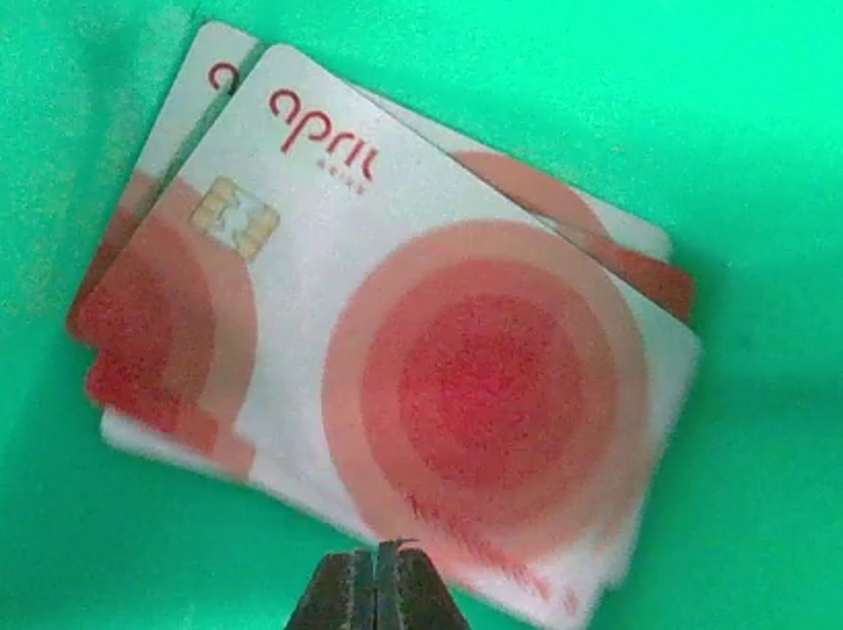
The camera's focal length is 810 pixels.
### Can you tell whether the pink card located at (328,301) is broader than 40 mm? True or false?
true

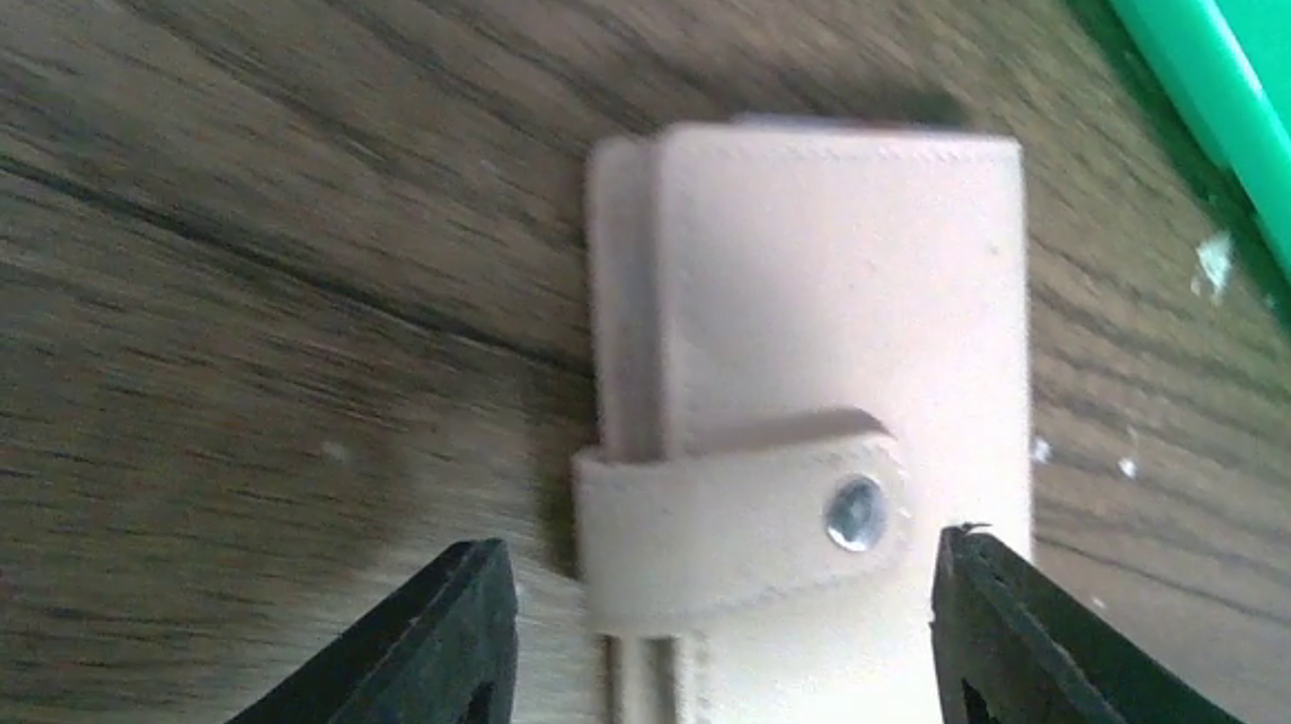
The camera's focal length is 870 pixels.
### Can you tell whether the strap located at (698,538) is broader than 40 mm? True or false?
false

